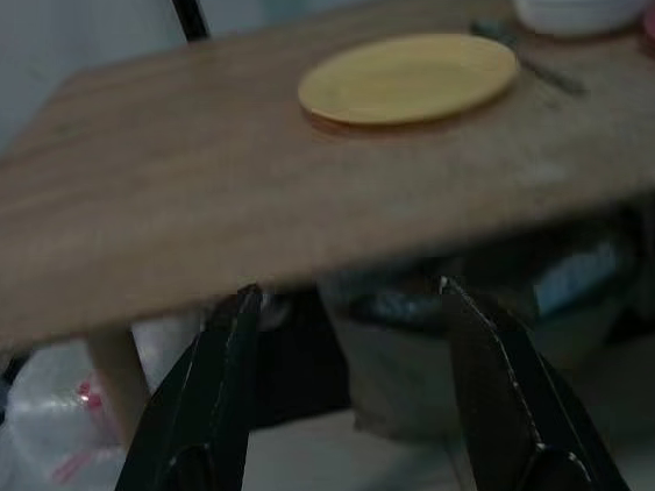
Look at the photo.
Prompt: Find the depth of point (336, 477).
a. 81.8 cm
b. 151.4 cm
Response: a

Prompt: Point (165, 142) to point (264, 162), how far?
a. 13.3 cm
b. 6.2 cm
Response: a

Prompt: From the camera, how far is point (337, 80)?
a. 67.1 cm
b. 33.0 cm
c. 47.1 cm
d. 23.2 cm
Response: c

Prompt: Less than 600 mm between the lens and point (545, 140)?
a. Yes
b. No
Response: a

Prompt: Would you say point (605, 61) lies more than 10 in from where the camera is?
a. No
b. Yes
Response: b

